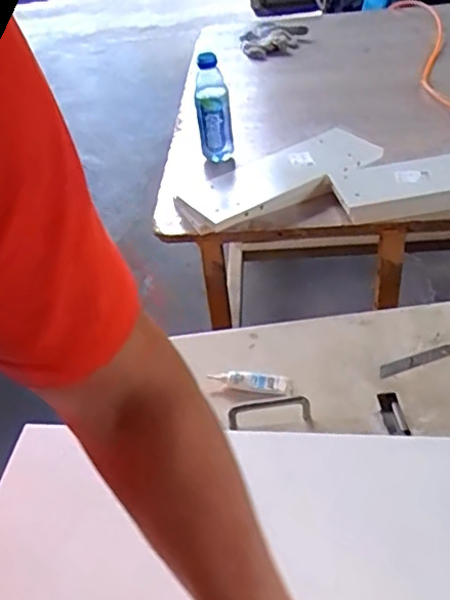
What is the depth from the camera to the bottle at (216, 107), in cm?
121.6
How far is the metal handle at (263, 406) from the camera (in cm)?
72.2
